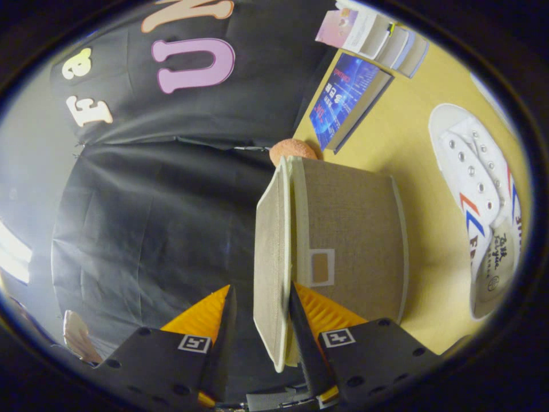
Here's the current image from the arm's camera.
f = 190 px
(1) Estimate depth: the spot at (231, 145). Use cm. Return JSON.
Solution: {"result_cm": 91.8}
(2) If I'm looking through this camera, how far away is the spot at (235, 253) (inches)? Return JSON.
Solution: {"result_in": 28.4}
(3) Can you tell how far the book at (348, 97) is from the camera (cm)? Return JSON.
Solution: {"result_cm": 30.1}
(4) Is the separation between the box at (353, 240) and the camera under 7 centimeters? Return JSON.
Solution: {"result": false}
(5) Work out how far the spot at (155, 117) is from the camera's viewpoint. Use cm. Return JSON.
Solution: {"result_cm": 68.6}
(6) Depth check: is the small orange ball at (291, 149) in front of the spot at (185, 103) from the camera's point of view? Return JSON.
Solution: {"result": true}
